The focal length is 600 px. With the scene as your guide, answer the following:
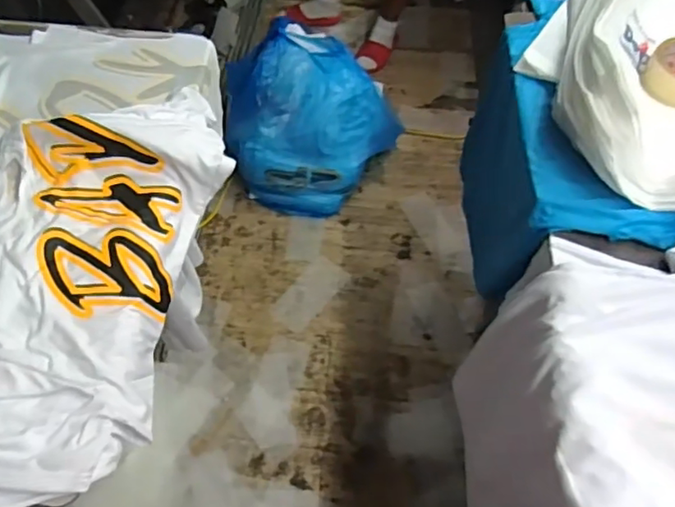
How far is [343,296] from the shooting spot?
1.719m

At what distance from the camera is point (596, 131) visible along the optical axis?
883 millimetres

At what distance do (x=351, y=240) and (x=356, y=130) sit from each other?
1.067 ft

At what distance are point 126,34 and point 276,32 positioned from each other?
64.9 cm

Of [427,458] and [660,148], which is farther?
[427,458]

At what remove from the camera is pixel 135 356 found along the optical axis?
801 mm

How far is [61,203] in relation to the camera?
34.55 inches

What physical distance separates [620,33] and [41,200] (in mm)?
930

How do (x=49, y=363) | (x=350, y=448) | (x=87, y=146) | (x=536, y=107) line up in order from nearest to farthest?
(x=49, y=363) < (x=87, y=146) < (x=536, y=107) < (x=350, y=448)

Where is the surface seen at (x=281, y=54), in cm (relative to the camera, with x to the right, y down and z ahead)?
(-16.3, -55.3, 164.6)

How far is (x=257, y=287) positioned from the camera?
5.578ft

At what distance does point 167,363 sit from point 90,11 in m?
1.010

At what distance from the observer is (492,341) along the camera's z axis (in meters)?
0.934

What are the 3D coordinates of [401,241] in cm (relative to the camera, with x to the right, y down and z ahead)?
(18.1, -3.8, 184.2)

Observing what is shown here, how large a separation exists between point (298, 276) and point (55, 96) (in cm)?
91.2

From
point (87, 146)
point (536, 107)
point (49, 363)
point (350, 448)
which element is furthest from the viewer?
point (350, 448)

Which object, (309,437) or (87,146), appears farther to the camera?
(309,437)

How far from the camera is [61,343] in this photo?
0.763 m

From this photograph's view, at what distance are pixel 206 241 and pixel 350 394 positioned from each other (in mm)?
642

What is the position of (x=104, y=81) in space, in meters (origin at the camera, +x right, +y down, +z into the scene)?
(-0.426, -0.312, 1.035)

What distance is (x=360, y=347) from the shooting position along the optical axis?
1.627 meters

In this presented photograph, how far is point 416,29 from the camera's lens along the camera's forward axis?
248.4cm

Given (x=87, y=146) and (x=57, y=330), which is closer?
(x=57, y=330)
